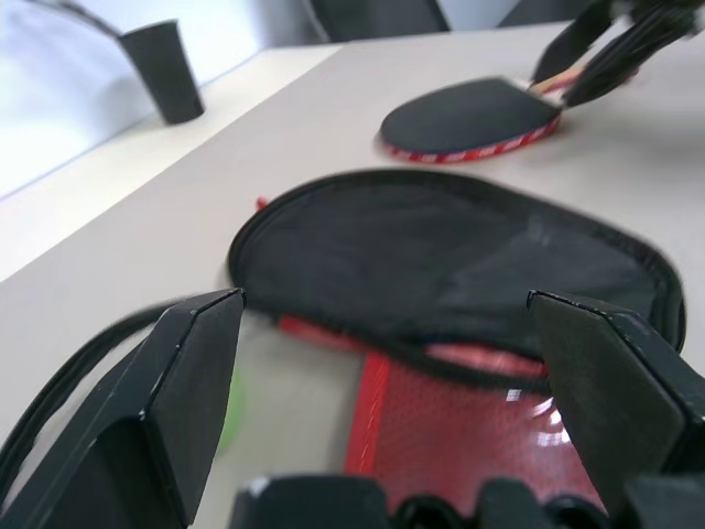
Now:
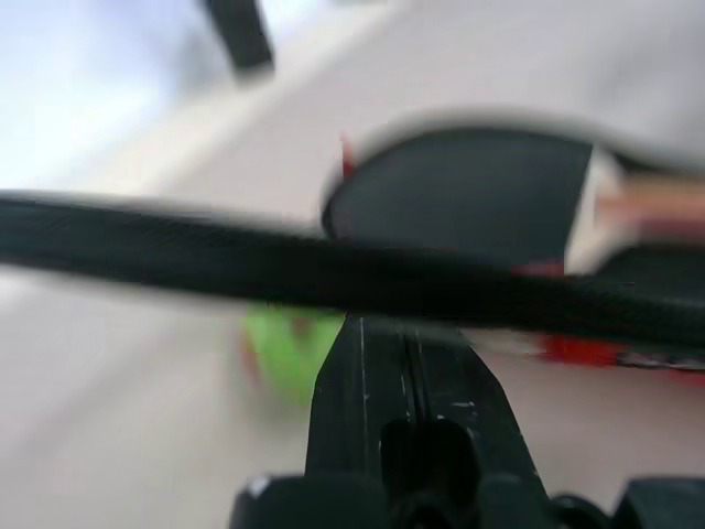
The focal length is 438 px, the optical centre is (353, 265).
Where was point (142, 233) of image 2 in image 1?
on the gripper
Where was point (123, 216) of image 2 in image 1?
on the gripper
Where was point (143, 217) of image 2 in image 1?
on the gripper
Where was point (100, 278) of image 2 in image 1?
on the gripper
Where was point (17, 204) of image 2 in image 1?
on the gripper
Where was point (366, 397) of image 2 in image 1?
on the gripper
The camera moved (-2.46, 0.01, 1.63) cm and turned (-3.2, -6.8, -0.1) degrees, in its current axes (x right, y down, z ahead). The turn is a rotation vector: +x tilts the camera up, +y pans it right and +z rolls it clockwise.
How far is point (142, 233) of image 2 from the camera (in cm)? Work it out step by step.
Same point in image 1: it moves with the camera, so can't triangulate
Estimated depth ≈ 6.5 cm
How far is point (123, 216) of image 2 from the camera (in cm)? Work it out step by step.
Same point in image 1: it moves with the camera, so can't triangulate
Estimated depth ≈ 6.6 cm
